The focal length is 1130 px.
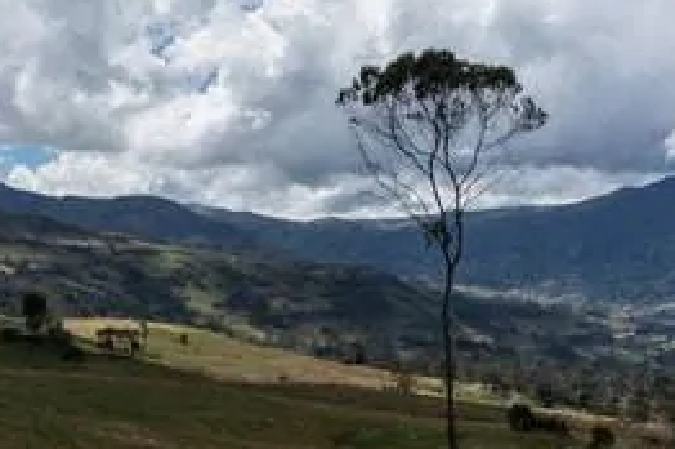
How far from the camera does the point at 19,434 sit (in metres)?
61.9

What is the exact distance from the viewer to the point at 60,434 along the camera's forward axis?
67578 mm

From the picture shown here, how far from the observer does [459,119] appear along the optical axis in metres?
40.2

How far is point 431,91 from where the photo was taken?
3957cm

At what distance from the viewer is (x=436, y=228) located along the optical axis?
38.1 metres

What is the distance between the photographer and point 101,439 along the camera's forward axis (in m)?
67.3

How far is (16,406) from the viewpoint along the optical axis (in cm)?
7682

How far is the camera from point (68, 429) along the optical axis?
70.3 metres
